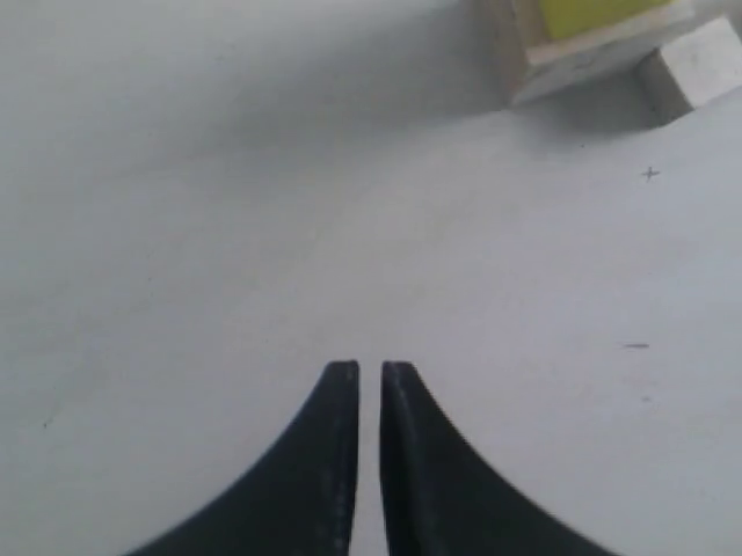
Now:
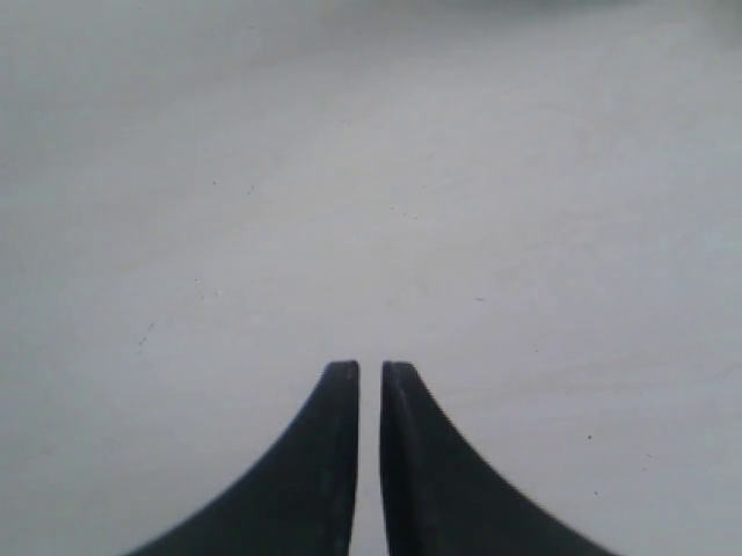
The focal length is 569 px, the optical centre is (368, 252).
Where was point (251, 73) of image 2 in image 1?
[150, 171]
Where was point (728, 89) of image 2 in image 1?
[542, 181]
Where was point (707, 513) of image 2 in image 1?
hidden
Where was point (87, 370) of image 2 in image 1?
out of view
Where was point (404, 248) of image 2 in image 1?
[296, 320]
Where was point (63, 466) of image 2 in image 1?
out of view
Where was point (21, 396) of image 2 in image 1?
out of view
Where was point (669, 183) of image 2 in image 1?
[505, 256]
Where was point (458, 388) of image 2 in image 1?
hidden
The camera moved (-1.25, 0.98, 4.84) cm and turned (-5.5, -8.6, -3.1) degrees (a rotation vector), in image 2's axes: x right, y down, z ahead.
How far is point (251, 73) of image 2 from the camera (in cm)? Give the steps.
Same point in image 1: (150, 171)
Lens distortion: small
Without the rotation = (150, 171) rotated by (5.5, 8.6, 3.1) degrees = (246, 110)
Disparity in y = 110 − 73 = 37 px
Pixels from centre = 110 − 252 = -142 px
Depth = (focal length × move down − pixels from centre × move ahead) / disparity = (569 × 0.98 − (-142) × 4.84) / 37 = (557.62 − (-687.28)) / 37 = 1244.9 / 37 = 33.6 cm
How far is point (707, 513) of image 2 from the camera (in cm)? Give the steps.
Same point in image 1: hidden, so can't triangulate
Depth by eye ≈ 29.4 cm
